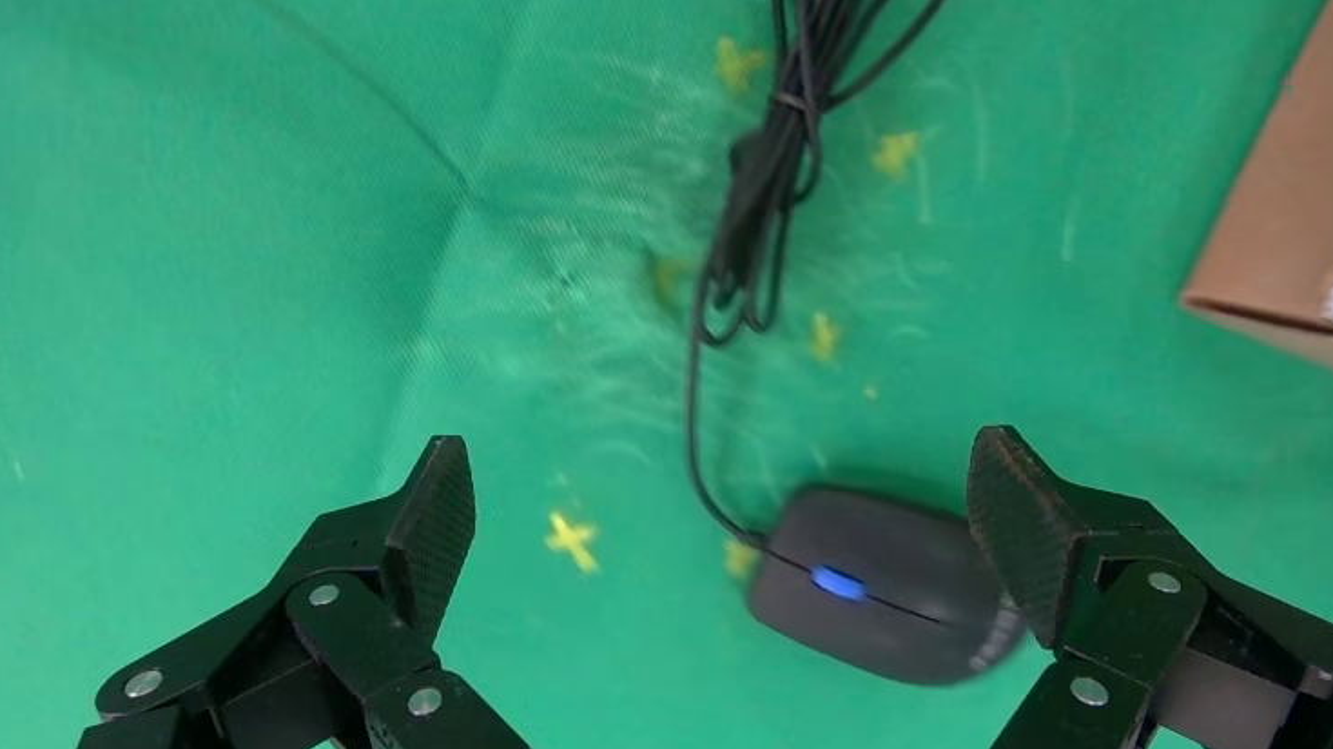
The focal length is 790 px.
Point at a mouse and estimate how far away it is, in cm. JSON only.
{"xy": [884, 588], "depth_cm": 26.5}
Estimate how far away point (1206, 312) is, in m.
0.277
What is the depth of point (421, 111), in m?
0.203
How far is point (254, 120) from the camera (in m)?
0.194
